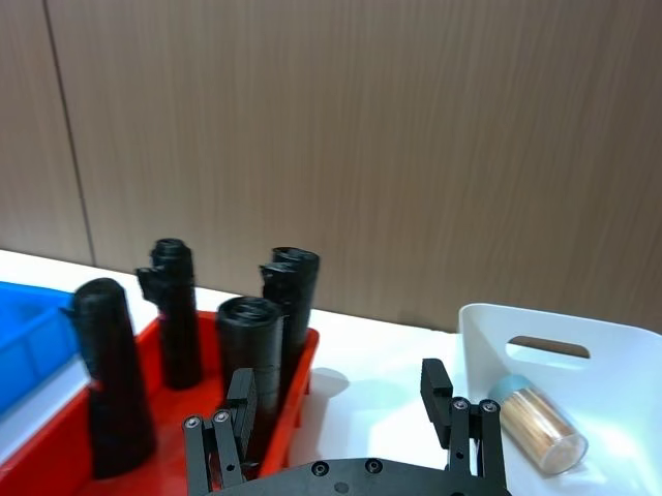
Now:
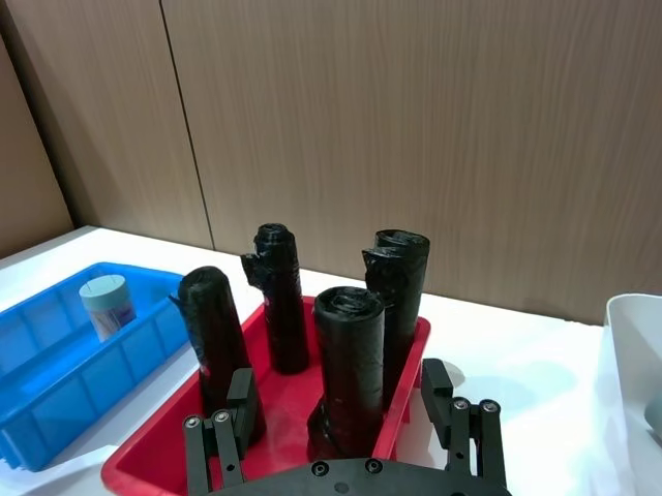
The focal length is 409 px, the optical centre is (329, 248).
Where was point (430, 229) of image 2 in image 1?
[320, 248]
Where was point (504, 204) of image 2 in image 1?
[383, 228]
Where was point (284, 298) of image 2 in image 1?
[181, 311]
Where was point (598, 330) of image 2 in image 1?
[454, 336]
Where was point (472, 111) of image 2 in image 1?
[357, 146]
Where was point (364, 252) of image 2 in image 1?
[261, 267]
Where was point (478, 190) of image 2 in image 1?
[361, 215]
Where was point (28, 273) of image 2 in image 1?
out of view
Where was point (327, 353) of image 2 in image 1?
[227, 359]
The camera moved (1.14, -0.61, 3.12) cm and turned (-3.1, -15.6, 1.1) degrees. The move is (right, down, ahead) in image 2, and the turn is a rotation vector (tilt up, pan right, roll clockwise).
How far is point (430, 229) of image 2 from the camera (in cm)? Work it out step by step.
Same point in image 1: (320, 248)
Lens distortion: small
Without the rotation = (320, 248) rotated by (3.1, 15.6, -1.1) degrees = (433, 224)
Disparity in y = 224 − 229 = -5 px, too small to triangulate
Estimated depth ≈ 52.5 cm
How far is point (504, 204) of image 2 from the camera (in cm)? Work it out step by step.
Same point in image 1: (383, 228)
Lens distortion: small
Without the rotation = (383, 228) rotated by (3.1, 15.6, -1.1) degrees = (504, 201)
Disparity in y = 201 − 204 = -3 px, too small to triangulate
Estimated depth ≈ 46.6 cm
